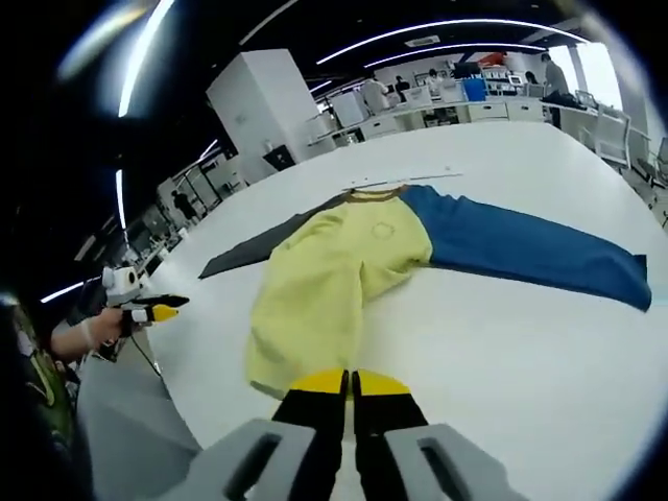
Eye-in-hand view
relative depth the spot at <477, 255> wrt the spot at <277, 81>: -1.87 meters
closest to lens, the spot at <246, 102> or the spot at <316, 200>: The spot at <316, 200>
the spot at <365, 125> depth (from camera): 2.00 meters
